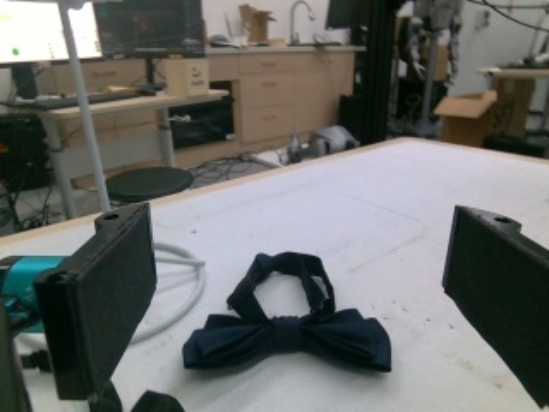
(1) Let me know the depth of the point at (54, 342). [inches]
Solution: Approximately 2.5 in.
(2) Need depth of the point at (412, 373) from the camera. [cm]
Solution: Approximately 20.8 cm.
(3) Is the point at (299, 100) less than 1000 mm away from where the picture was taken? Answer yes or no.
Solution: No.
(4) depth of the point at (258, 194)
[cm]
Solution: Approximately 46.8 cm.
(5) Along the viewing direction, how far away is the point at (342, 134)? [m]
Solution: Approximately 2.588 m.
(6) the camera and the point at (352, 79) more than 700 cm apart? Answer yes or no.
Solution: No.
